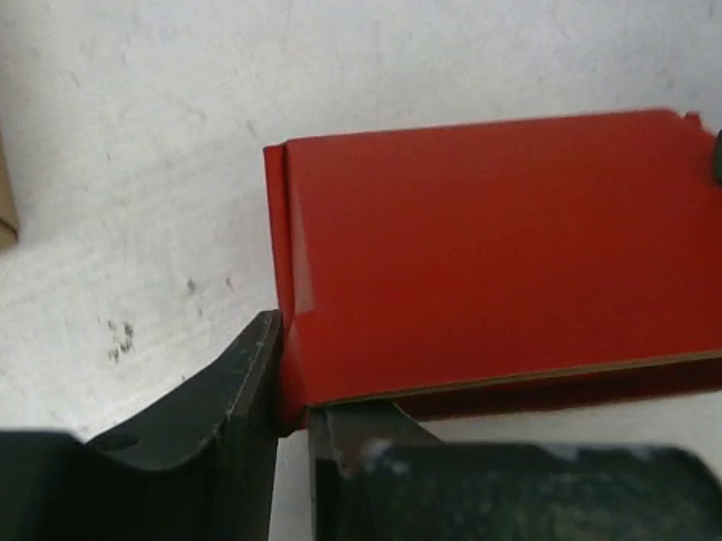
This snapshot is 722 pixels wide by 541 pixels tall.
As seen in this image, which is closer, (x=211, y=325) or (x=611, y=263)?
(x=611, y=263)

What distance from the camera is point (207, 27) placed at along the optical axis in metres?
0.211

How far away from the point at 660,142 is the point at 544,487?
0.143m

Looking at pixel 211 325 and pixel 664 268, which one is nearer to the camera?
pixel 664 268

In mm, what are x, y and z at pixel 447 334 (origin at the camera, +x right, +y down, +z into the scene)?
(15, 11, 110)

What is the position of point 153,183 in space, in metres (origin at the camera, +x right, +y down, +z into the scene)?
(-0.068, -0.029, 0.195)

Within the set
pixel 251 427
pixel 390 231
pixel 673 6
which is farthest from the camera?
pixel 673 6

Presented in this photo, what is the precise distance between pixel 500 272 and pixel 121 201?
12.9cm

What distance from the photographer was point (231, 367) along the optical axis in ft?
0.345

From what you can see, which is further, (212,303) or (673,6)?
(673,6)

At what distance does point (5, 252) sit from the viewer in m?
0.185

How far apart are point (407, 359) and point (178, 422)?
0.134ft

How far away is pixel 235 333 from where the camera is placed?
0.186 m

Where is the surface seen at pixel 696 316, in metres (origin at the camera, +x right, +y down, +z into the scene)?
(0.064, 0.009, 0.121)

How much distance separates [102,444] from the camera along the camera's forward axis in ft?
0.231

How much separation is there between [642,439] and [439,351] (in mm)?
116

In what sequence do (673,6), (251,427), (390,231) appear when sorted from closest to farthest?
(251,427)
(390,231)
(673,6)

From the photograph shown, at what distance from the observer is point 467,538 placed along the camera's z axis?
0.102 feet

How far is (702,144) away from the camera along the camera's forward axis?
155 mm

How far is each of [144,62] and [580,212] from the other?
15.4 cm

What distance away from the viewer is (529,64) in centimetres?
21.8

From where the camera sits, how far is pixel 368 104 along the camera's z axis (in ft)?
0.686

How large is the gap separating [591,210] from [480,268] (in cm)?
3.2
